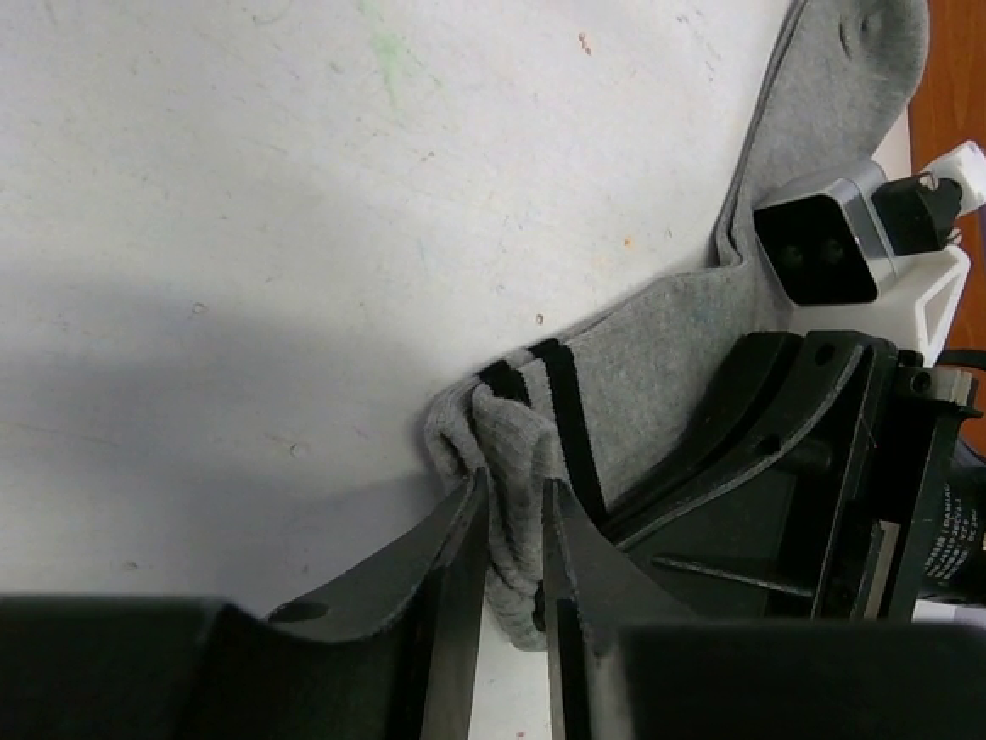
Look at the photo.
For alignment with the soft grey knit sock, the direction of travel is right.
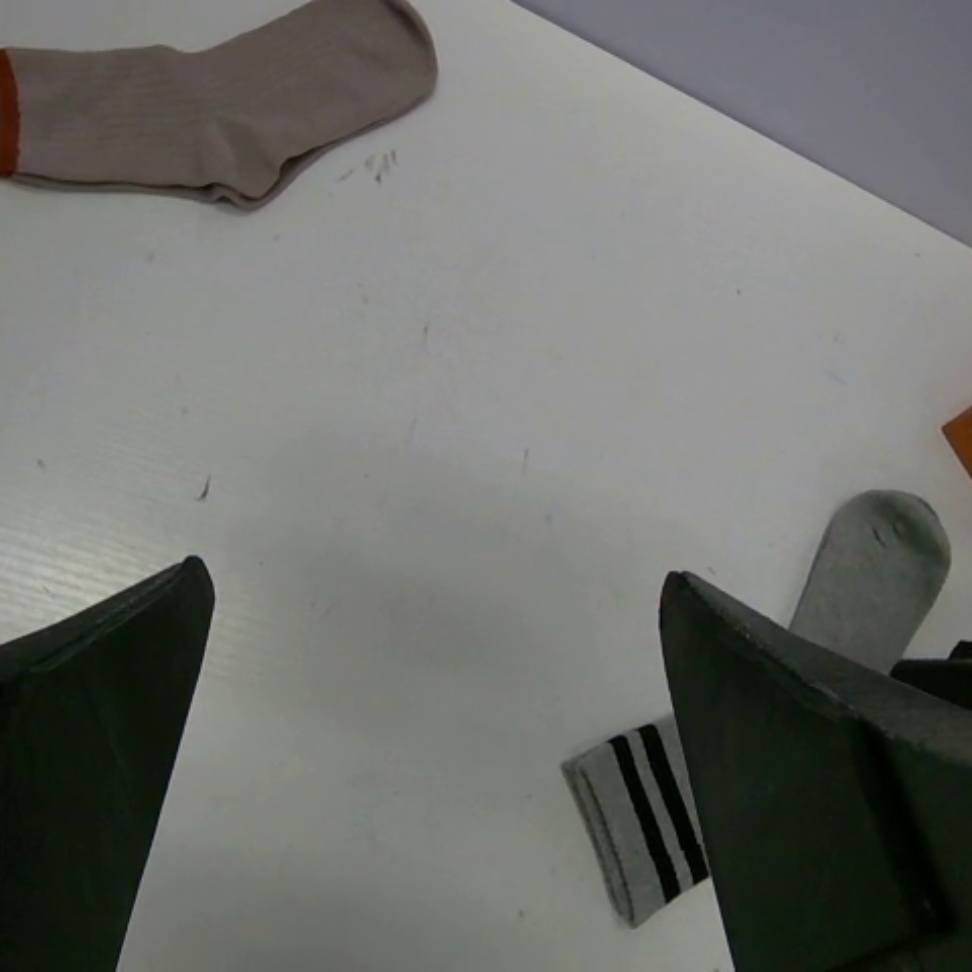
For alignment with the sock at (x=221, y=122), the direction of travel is left.
